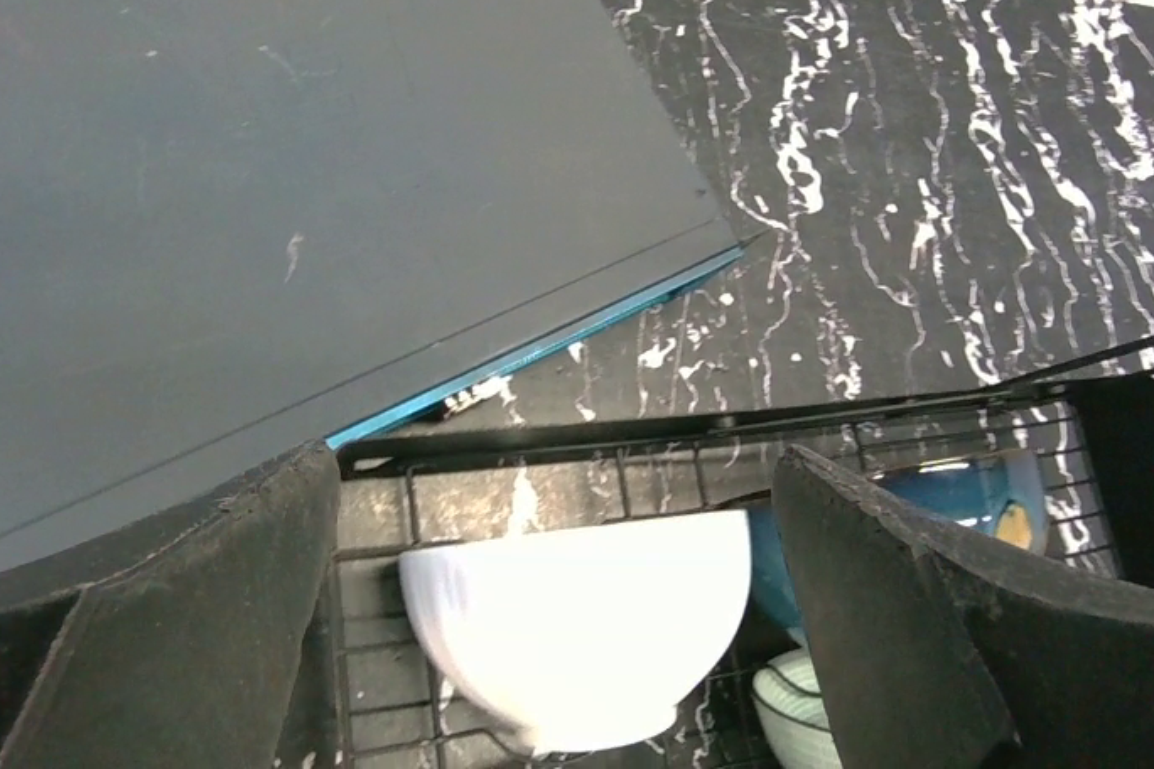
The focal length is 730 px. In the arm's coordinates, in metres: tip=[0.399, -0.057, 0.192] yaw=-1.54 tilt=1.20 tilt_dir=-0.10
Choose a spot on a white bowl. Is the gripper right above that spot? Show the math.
White bowl: at (576, 621)
Going straight down, the gripper lands at: (433, 530)
Error right in the picture ≈ 0.026 m
Error up in the picture ≈ -0.034 m
Picture right, in the arm's axes = (cos(yaw), sin(yaw)) = (cos(-1.54), sin(-1.54)) = (0.031, -1.000)
Picture up, in the arm's axes = (-sin(yaw), cos(yaw)) = (1.000, 0.031)
Move = error right × picture right + error up × picture up = 0.026 × (0.031, -1.000) + (-0.034) × (1.000, 0.031) = (-0.033, -0.027) m
Target = tip + move = (0.399, -0.057) + (-0.033, -0.027) = (0.366, -0.084) m
Distance to move = √((-0.033)² + (-0.027)²) = 0.043 m
Lined up (within 0.02 m)? 0.043 ≥ 0.02, so no
